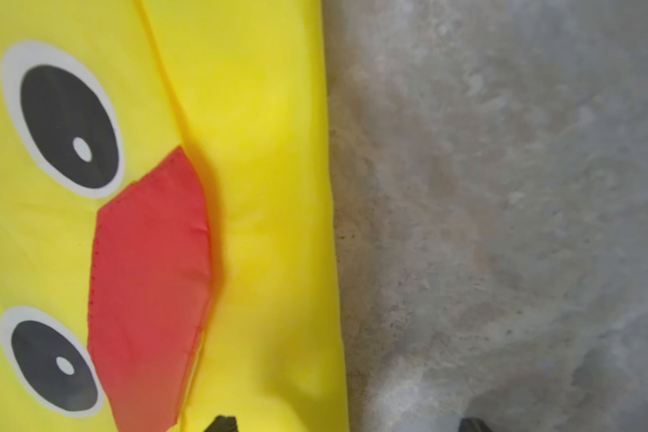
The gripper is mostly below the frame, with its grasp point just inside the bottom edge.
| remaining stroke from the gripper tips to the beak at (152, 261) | 1.5in. |
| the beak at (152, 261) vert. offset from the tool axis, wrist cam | Up by 1.2in. |
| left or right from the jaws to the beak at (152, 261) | Left. |
